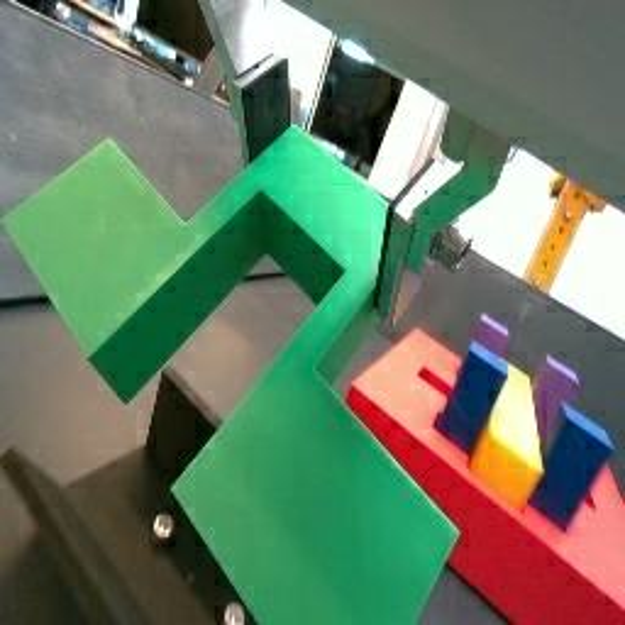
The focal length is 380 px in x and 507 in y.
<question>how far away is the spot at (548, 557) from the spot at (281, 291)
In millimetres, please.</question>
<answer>392 millimetres</answer>
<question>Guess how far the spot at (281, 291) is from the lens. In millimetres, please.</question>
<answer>556 millimetres</answer>
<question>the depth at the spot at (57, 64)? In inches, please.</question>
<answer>14.1 inches</answer>
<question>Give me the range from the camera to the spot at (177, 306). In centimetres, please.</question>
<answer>13.9 centimetres</answer>
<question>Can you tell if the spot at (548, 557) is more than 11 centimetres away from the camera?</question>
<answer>yes</answer>
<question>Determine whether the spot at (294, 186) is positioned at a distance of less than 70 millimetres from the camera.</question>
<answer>no</answer>
